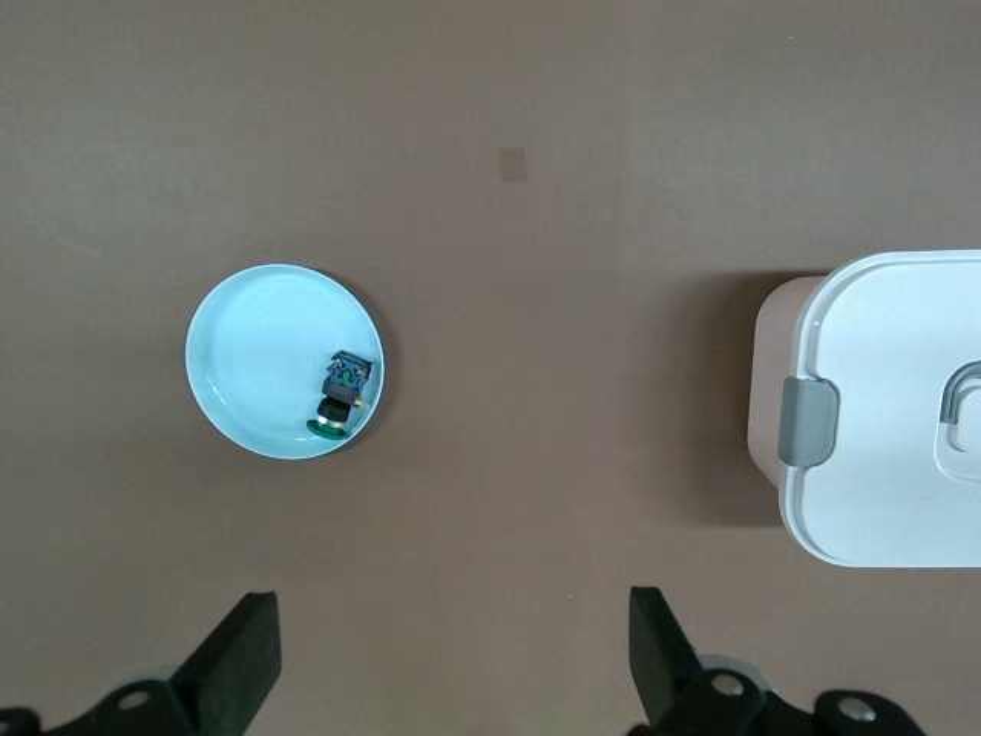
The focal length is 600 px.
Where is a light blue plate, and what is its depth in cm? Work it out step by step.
Location: (267, 330)
Opposite edges: (214, 290), (356, 432)
Span in pixels = √((356 - 214)² + (432 - 290)²) = 201 px
True span ≈ 18.3 cm
Depth = focal length × true span / span in pixels = 600 × 18.3 / 201 = 54.6 cm
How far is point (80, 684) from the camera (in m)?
0.640
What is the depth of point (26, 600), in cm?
62.0
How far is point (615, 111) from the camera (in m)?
0.524
